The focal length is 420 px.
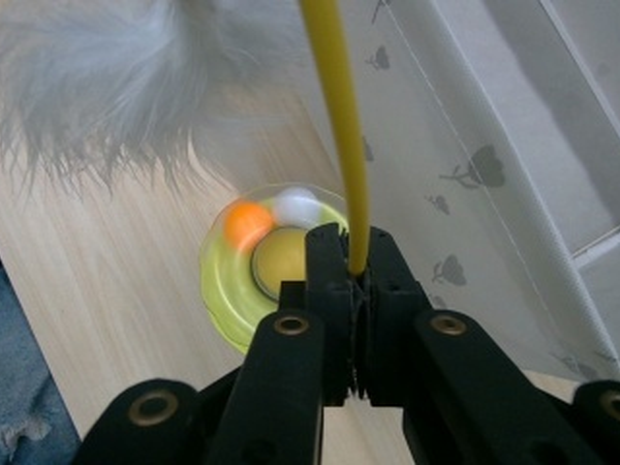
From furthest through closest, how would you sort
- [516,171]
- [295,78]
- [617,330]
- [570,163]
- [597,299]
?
1. [570,163]
2. [295,78]
3. [597,299]
4. [617,330]
5. [516,171]

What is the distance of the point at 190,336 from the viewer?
12.74 inches

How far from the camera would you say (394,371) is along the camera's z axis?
8.1 cm

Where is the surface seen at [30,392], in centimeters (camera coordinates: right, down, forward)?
(-21.2, 12.1, 31.6)

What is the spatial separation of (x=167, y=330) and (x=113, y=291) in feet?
0.167

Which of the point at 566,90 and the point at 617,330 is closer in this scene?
the point at 617,330

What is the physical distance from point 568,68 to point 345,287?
0.438m

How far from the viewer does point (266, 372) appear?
6.2cm

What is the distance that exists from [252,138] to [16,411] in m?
0.277

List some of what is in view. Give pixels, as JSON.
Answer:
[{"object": "thin yellow wand", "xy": [340, 126]}, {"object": "white feather tuft", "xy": [105, 78]}, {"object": "white ball", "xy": [297, 204]}]

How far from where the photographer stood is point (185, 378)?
319 millimetres

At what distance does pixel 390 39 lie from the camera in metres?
0.201

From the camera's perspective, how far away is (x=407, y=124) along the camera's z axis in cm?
21.8

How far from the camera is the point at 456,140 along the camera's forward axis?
0.616ft

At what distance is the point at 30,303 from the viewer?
311mm

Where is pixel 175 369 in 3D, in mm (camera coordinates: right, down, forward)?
(-102, 104, 319)

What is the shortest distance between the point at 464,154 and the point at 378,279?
126 millimetres

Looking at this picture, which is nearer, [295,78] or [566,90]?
[295,78]
